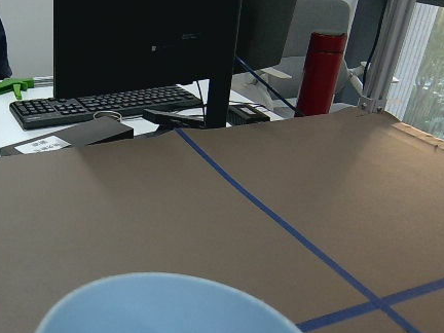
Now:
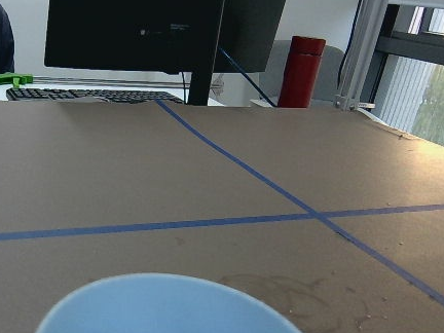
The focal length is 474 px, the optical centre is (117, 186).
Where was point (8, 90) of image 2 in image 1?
[12, 105]
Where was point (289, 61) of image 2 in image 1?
[308, 59]
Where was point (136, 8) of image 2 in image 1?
[145, 25]
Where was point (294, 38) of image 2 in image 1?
[313, 35]
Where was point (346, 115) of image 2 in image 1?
[375, 119]
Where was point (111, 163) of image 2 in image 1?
[151, 248]
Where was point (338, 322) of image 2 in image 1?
out of view
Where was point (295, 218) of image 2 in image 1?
[358, 313]
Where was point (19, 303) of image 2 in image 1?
out of view
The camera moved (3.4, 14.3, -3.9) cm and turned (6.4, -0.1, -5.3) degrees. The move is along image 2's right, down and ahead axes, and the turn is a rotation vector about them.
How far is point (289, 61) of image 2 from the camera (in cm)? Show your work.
In image 1: (308, 59)
Lens distortion: small
Without the rotation = (308, 59) rotated by (-6.4, 0.1, 5.3) degrees = (313, 132)
Shift in y = 132 − 61 = 71 px
Pixels from centre = 132 − 186 = -54 px
Depth = (focal length × move down − pixels from centre × move ahead) ÷ shift = (474 × 14.3 − (-54) × (-3.9)) ÷ 71 = (6778.2 − 210.6) ÷ 71 = 6567.6 ÷ 71 = 92.5 cm
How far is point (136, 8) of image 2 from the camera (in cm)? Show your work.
In image 1: (145, 25)
Lens distortion: small
Without the rotation = (145, 25) rotated by (-6.4, 0.1, 5.3) degrees = (157, 85)
Shift in y = 85 − 8 = 77 px
Pixels from centre = 85 − 186 = -101 px
Depth = (focal length × move down − pixels from centre × move ahead) ÷ shift = (474 × 14.3 − (-101) × (-3.9)) ÷ 77 = (6778.2 − 393.9) ÷ 77 = 6384.3 ÷ 77 = 82.9 cm
